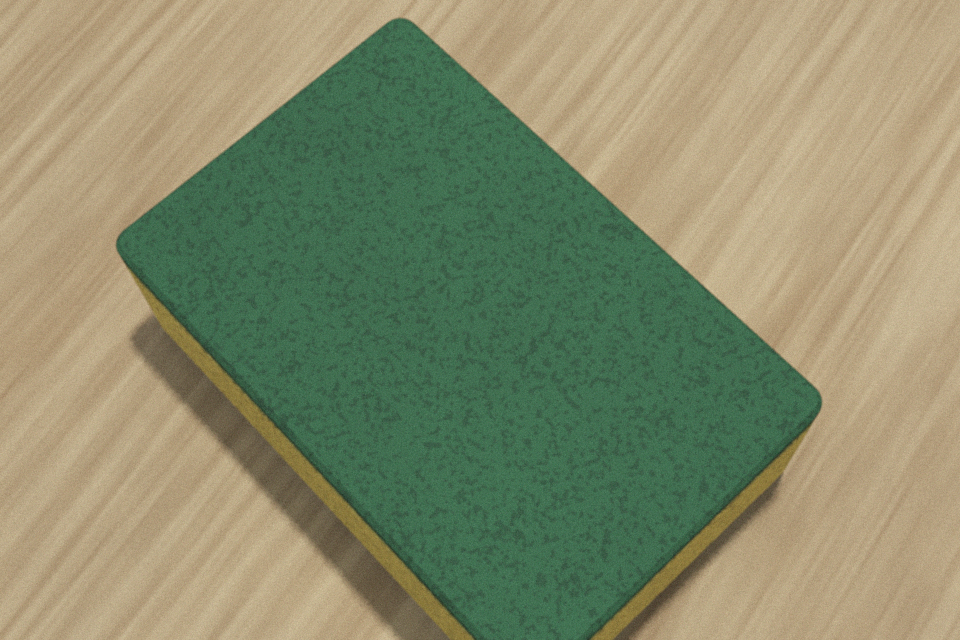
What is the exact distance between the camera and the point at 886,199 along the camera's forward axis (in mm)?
305

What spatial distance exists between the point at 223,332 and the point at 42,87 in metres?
0.098

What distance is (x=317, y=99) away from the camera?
27.3 centimetres

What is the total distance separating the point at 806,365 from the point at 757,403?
4.7cm

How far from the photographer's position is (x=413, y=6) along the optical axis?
32.6 cm

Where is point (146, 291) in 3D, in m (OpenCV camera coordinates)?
(-0.062, -0.005, 0.269)

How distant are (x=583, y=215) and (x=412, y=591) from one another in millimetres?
75

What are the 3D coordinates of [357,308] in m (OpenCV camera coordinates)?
(-0.022, -0.002, 0.256)

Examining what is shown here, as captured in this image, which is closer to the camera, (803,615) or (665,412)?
(665,412)

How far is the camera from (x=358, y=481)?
244mm

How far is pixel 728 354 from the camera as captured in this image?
25.2 centimetres

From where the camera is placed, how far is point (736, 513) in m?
0.270

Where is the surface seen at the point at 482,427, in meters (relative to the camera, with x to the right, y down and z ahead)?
(0.000, 0.018, 0.248)

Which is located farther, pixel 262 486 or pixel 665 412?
pixel 262 486

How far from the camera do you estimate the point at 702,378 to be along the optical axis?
0.250m

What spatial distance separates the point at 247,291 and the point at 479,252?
42mm

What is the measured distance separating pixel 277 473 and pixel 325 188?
0.192 ft

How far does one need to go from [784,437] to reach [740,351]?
0.017 meters

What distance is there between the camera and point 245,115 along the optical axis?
1.036 feet

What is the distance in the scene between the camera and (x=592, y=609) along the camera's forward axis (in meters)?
0.235
